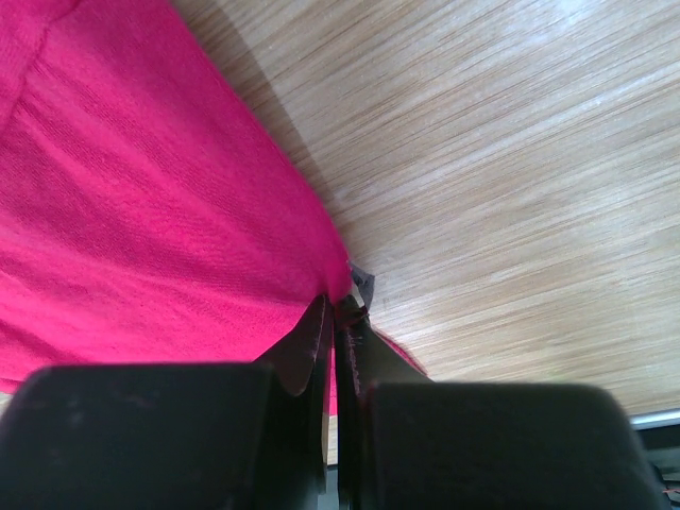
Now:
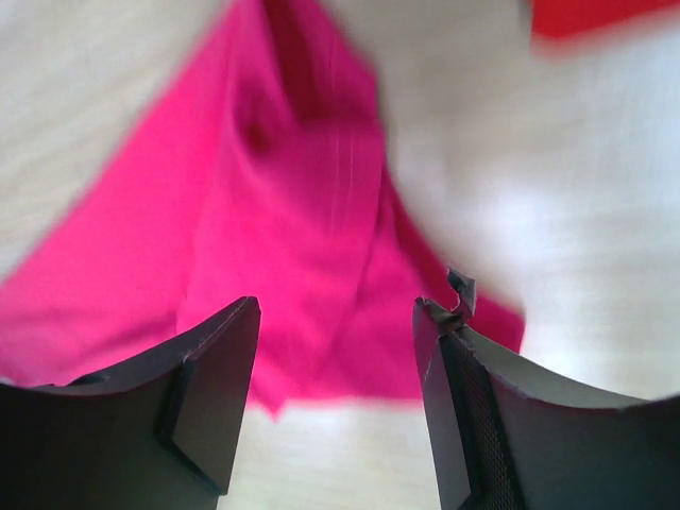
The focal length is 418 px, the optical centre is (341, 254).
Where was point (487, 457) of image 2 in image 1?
on the gripper
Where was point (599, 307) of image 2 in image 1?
out of view
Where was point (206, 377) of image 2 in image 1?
on the gripper
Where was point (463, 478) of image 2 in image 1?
on the gripper
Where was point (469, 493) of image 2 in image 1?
on the gripper
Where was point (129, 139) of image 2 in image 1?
out of view
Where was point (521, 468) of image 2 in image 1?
on the gripper
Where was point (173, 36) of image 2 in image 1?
out of view
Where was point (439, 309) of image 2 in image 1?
on the gripper
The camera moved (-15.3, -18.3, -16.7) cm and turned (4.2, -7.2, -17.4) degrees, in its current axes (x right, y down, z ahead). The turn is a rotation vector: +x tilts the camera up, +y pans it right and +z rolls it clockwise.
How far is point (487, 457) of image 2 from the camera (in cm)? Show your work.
Match in image 1: it moves with the camera, so can't triangulate
Depth ≈ 7.4 cm
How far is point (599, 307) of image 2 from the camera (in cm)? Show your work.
Match in image 1: out of view, so can't triangulate
Depth ≈ 19.2 cm
